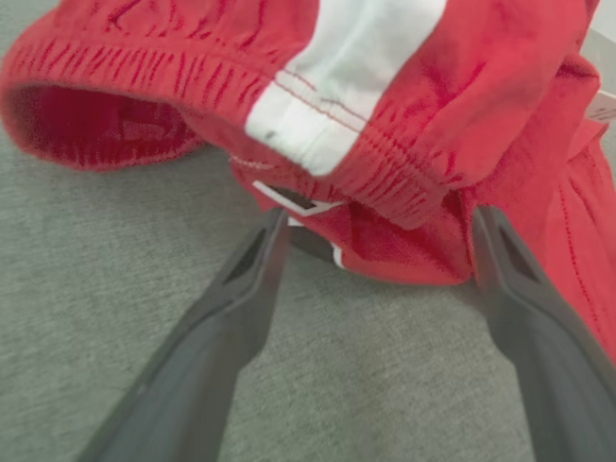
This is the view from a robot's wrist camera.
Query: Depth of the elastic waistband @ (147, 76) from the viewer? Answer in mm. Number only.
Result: 120
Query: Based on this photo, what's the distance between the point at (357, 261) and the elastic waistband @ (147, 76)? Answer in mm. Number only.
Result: 76
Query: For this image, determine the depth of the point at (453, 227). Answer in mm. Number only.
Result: 142
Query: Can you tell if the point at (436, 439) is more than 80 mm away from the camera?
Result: yes
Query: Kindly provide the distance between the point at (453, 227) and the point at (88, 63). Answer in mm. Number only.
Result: 115
